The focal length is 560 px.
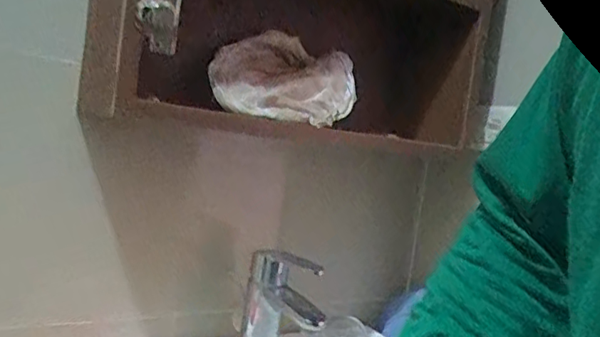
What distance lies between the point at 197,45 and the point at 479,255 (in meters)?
0.39

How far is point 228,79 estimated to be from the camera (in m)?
0.62

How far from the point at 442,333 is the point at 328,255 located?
0.54 meters

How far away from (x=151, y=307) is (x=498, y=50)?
603 mm

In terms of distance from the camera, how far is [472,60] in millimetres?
754

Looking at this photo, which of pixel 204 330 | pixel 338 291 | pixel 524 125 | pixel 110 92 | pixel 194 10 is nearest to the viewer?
pixel 524 125

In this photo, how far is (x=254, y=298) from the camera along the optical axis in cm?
71.0

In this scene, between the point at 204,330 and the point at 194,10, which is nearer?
the point at 194,10

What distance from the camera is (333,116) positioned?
680mm

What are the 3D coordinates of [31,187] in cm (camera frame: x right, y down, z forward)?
(-26.0, 1.8, 54.2)

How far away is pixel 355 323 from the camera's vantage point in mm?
854

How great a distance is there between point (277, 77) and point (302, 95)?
36mm

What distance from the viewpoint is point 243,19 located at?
0.76 meters

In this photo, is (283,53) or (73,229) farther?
(283,53)

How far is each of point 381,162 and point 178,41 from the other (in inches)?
18.56

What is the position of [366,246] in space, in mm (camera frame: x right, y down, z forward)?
(112, 131, 943)

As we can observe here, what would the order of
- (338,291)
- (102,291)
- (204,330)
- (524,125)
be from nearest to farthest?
(524,125)
(102,291)
(204,330)
(338,291)

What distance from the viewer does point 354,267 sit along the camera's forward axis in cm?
93.3

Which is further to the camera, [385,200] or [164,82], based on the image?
[385,200]

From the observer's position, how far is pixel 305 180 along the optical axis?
0.84m

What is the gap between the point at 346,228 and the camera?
91.7 cm

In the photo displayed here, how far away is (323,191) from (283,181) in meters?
0.10

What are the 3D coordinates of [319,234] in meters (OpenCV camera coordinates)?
(0.031, 0.104, 0.883)
